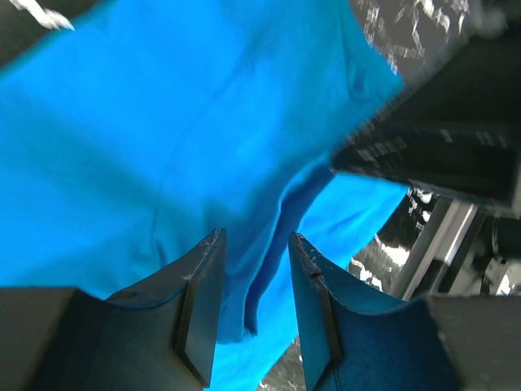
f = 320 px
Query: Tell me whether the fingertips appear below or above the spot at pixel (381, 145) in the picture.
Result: below
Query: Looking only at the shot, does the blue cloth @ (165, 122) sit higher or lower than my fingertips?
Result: higher
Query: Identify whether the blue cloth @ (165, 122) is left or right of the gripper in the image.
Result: left
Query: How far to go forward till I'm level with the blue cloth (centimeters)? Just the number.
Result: 5.7
